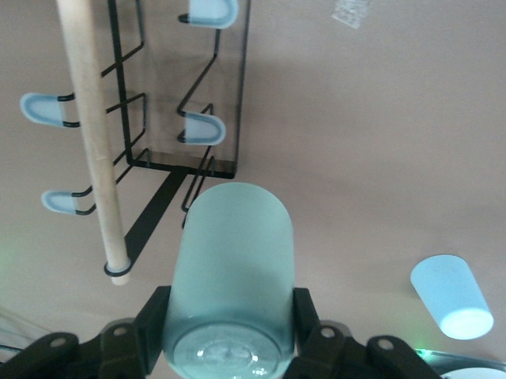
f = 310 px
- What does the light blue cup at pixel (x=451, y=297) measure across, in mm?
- 69 millimetres
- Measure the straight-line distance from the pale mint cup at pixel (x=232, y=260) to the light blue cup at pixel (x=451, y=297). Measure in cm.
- 34.7 centimetres
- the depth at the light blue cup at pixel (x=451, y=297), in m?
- 0.363 metres
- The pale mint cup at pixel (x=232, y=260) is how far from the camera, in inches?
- 5.4 inches
